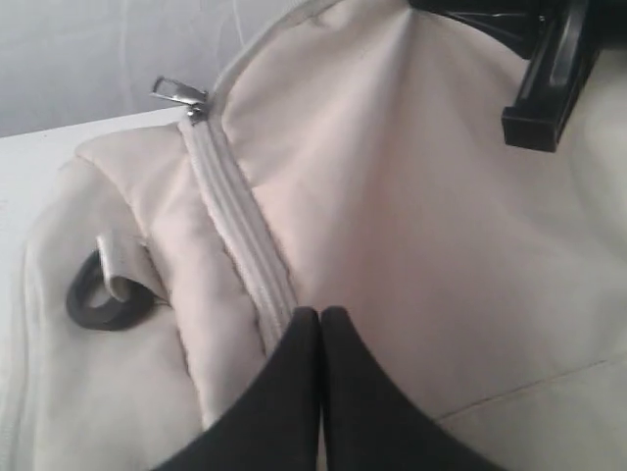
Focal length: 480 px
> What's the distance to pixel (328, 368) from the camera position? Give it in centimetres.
Around 8.8 cm
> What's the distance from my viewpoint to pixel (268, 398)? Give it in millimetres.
Around 78 mm
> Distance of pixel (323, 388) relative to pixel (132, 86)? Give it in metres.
Around 0.592 m
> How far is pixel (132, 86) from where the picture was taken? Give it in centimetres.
Around 60.7 cm
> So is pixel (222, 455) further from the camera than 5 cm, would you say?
Yes
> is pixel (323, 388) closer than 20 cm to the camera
Yes
